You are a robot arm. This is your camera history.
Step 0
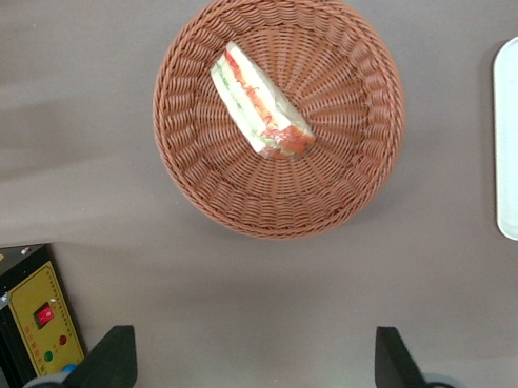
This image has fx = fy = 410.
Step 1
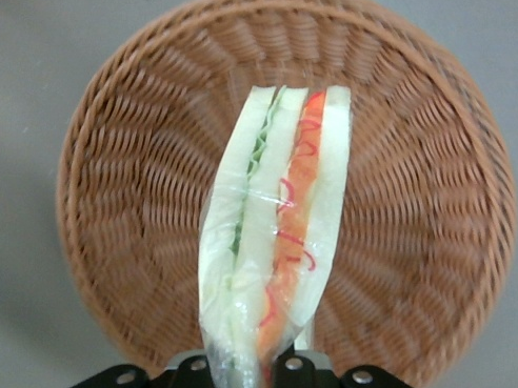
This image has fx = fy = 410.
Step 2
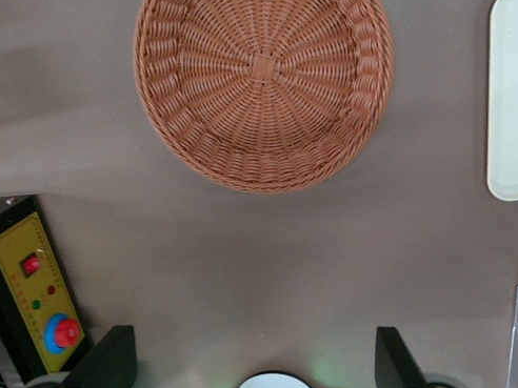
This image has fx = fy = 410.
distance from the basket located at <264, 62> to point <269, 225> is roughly 22.7 cm
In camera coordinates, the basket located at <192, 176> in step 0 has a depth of 52.4 cm.
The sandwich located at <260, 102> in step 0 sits 42.2 cm from the camera.
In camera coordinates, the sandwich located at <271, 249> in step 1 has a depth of 13.6 cm.
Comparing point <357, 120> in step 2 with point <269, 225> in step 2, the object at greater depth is point <269, 225> in step 2.
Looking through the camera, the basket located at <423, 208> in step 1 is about 28.2 cm away.
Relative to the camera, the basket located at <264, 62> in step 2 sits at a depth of 49.8 cm.
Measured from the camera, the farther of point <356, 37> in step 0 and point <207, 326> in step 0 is point <207, 326> in step 0.
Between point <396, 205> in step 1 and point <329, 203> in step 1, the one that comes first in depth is point <329, 203> in step 1.
